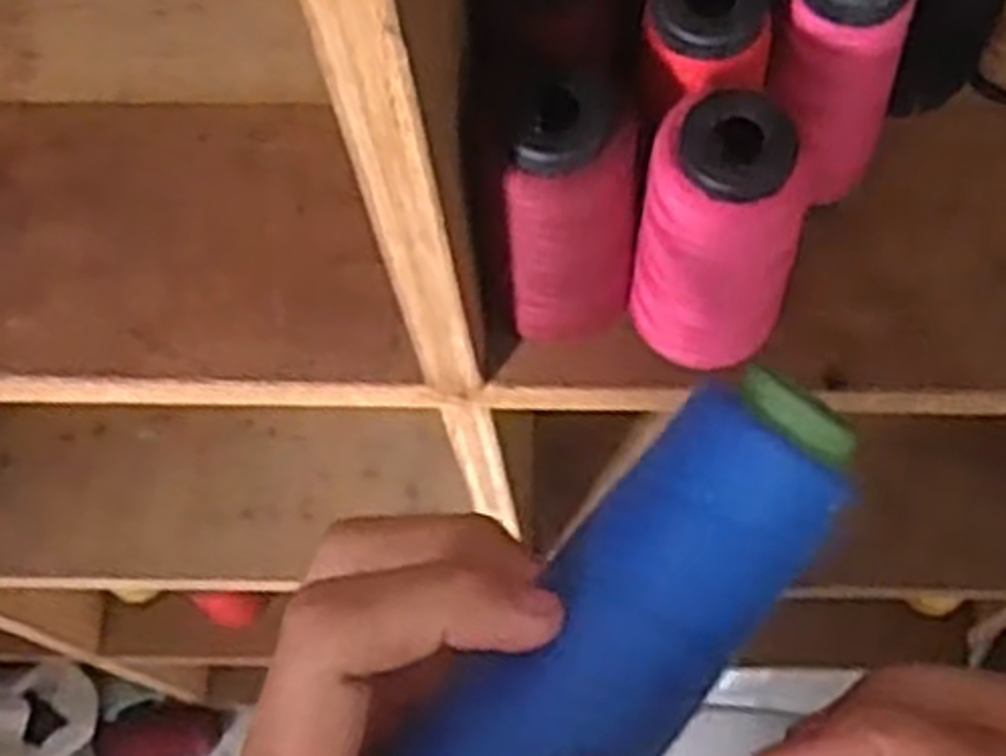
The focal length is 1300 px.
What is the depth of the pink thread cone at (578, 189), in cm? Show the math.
Endpoints: (571, 72), (569, 340)
Physical size ≈ 7.6 cm
Size in pixels = √((571 − 569)² + (340 − 72)²) = 268 px
Depth = focal length × physical size ÷ size in pixels = 1300 × 7.6 ÷ 268 = 36.9 cm
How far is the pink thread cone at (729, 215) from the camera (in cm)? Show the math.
Endpoints: (741, 91), (701, 371)
Physical size ≈ 8.0 cm
Size in pixels = √((741 − 701)² + (371 − 91)²) = 283 px
Depth = focal length × physical size ÷ size in pixels = 1300 × 8.0 ÷ 283 = 36.7 cm
